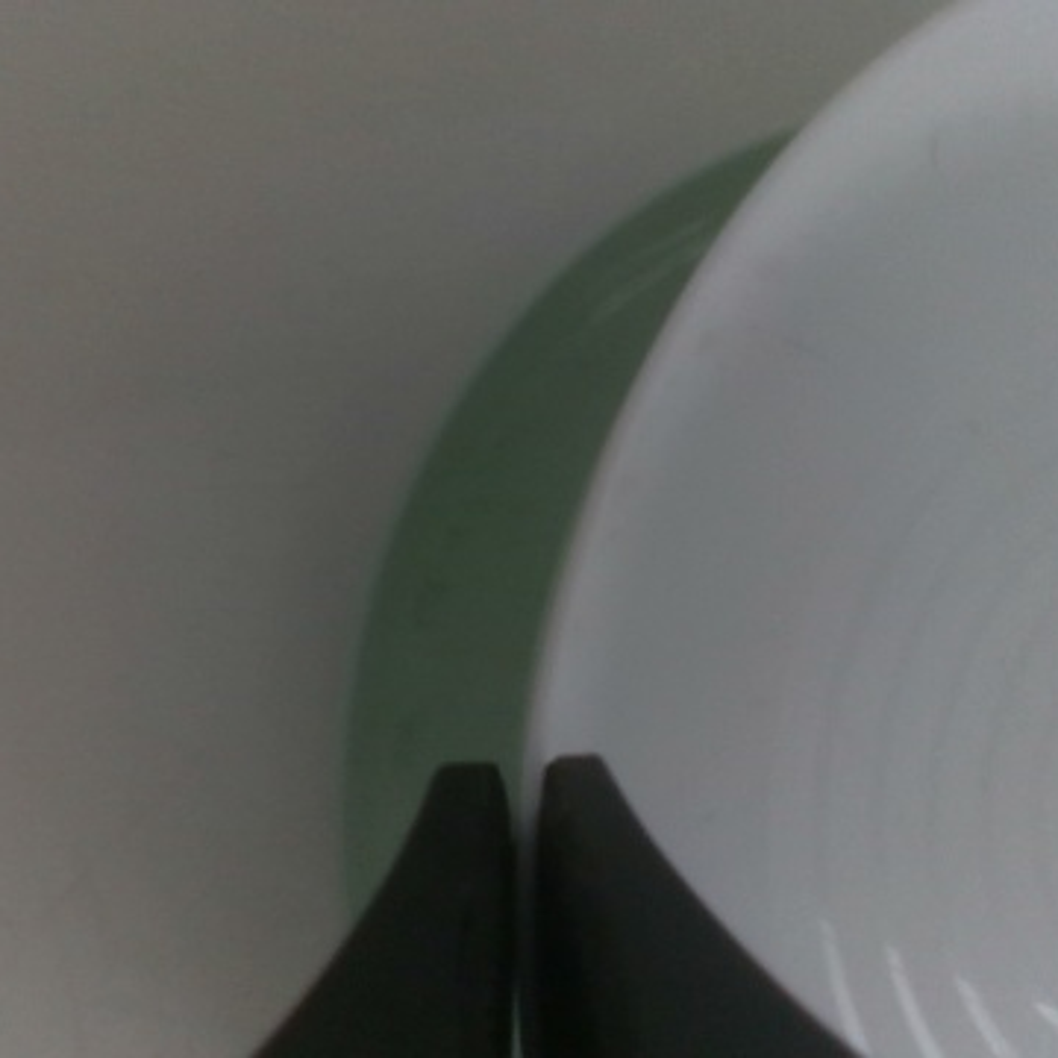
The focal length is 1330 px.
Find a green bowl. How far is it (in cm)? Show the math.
Location: (483, 527)
Opposite edges: (351, 897), (644, 208)
Apparent size = sqrt((644 - 351)^2 + (897 - 208)^2) = 749 px
Actual size: about 10.6 cm
Distance = focal length * actual size / apparent size = 1330 * 10.6 / 749 = 18.8 cm
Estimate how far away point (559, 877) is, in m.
0.10
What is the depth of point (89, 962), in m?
0.16
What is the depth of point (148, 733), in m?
0.17
